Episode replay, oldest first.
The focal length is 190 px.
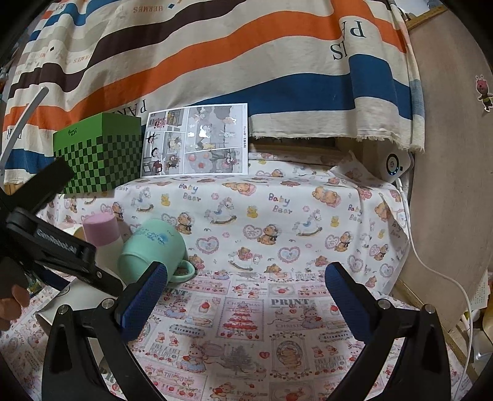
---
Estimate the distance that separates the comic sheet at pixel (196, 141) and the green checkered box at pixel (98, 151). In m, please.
0.192
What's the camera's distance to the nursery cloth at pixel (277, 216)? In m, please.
0.273
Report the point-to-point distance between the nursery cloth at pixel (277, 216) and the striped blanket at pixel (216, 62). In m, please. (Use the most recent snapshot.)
0.345
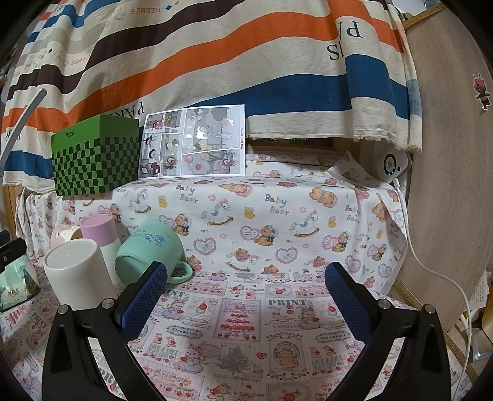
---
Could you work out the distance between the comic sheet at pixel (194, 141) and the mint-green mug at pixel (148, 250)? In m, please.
0.233
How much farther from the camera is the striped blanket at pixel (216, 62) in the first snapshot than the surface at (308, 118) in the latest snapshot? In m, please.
0.044
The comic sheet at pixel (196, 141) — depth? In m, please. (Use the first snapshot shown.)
0.356
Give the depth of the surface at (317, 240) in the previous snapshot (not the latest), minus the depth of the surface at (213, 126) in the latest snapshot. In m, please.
-0.076
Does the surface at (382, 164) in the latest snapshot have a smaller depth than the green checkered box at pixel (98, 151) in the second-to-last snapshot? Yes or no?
No.
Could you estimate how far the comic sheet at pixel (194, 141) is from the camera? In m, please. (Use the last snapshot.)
0.357
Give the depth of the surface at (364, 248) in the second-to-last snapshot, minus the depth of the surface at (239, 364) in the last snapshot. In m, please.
0.121
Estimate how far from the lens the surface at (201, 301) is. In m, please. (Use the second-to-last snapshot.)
0.236
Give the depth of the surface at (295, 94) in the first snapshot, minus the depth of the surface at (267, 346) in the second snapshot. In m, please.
0.098
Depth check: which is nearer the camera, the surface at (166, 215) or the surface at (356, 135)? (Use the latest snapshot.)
surface at (356, 135)
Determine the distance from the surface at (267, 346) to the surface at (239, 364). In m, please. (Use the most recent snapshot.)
0.039
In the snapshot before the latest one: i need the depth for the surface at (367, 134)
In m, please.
0.185
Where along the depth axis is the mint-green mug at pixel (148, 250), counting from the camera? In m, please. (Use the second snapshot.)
0.222
